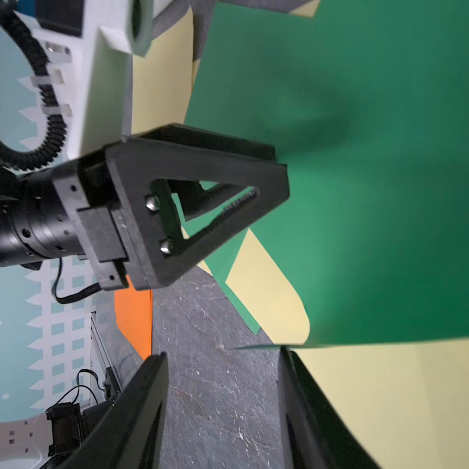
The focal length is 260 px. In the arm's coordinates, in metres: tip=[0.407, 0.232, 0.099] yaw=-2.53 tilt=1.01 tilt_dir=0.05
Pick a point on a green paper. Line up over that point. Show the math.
Green paper: at (425, 111)
Where the gripper would land: (346, 324)
Error right in the picture ~ 0.036 m
Error up in the picture ~ 0.099 m
Picture right, in the arm's axes = (cos(yaw), sin(yaw)) = (cos(-2.53), sin(-2.53)) = (-0.819, -0.574)
Picture up, in the arm's axes = (-sin(yaw), cos(yaw)) = (0.574, -0.819)
Move = error right * picture right + error up * picture up = 0.036 * (-0.819, -0.574) + 0.099 * (0.574, -0.819) = (0.027, -0.102) m
Goal = tip + move = (0.407, 0.232) + (0.027, -0.102) = (0.434, 0.130) m
Length of the move = sqrt(0.027**2 + (-0.102)**2) = 0.106 m
Lined up to begin with (within 0.02 m)? 0.106 >= 0.02, so no
